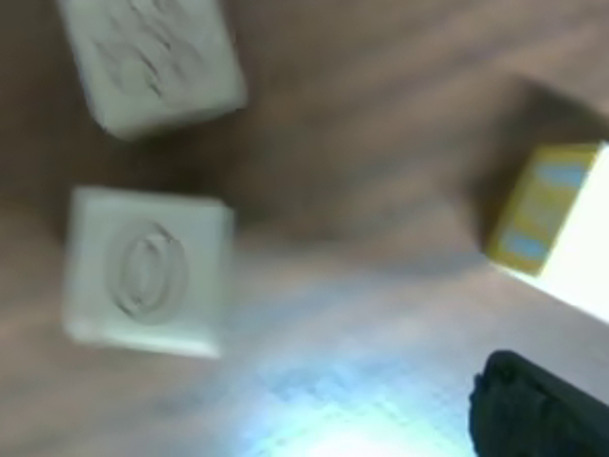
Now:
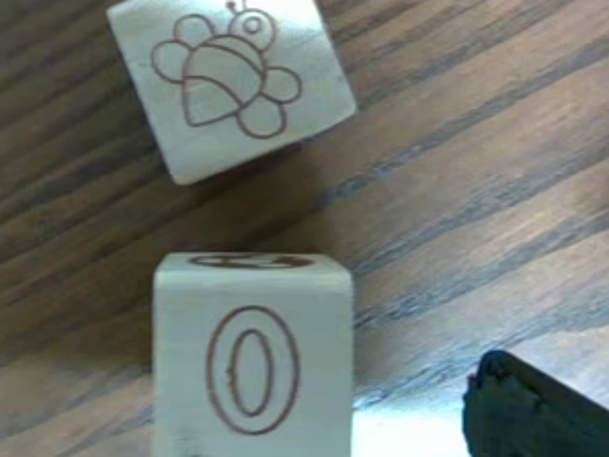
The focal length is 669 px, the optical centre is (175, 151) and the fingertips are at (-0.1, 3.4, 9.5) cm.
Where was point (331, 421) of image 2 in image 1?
[206, 318]
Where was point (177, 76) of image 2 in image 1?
[111, 48]
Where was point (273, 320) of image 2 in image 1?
[163, 236]
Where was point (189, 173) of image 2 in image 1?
[117, 127]
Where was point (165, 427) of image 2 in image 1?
[74, 306]
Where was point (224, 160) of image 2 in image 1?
[143, 119]
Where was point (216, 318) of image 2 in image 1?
[121, 231]
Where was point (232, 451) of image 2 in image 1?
[122, 327]
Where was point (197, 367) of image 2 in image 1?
[102, 265]
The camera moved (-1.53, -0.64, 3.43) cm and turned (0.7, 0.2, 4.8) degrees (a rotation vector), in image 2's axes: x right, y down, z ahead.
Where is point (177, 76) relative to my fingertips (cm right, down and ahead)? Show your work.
In image 1: (111, 48)
Lens distortion: small
Without the rotation = (111, 48) rotated by (-0.7, -0.2, -4.8) degrees = (101, 62)
Parallax in x = 101 − 177 = -76 px
Pixels from centre = 101 − 175 = -74 px
Depth = (focal length × move right − pixels from centre × move ahead) ÷ parallax = (669 × (-1.53) − (-74) × 3.43) ÷ (-76) = (-1023.57 − (-253.82)) ÷ (-76) = -769.75 ÷ (-76) = 10.1 cm
Right of the camera = (x − centre x) × depth ÷ focal length = (177 − 175) × 10.1 ÷ 669 = 0.0 cm
Down from the camera = (y − centre y) × depth ÷ focal length = (76 − 151) × 10.1 ÷ 669 = -1.1 cm
From the fingertips = (right, down, depth) − fingertips = (0.0, -1.1, 10.1) − (-0.1, 3.4, 9.5) = (0.1, -4.5, 0.6) cm
Between the fingers? no
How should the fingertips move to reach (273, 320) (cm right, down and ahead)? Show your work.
In image 1: (163, 236)
Lens distortion: small
Without the rotation = (163, 236) rotated by (-0.7, -0.2, -4.8) degrees = (168, 245)
Parallax in x = 168 − 273 = -105 px
Pixels from centre = 168 − 175 = -7 px
Depth = (focal length × move right − pixels from centre × move ahead) ÷ parallax = (669 × (-1.53) − (-7) × 3.43) ÷ (-105) = (-1023.57 − (-24.01)) ÷ (-105) = -999.56 ÷ (-105) = 9.5 cm
Right of the camera = (x − centre x) × depth ÷ focal length = (273 − 175) × 9.5 ÷ 669 = 1.4 cm
Down from the camera = (y − centre y) × depth ÷ focal length = (320 − 151) × 9.5 ÷ 669 = 2.4 cm
From the fingertips = (right, down, depth) − fingertips = (1.4, 2.4, 9.5) − (-0.1, 3.4, 9.5) = (1.5, -1.0, 0.0) cm
Between the fingers? yes
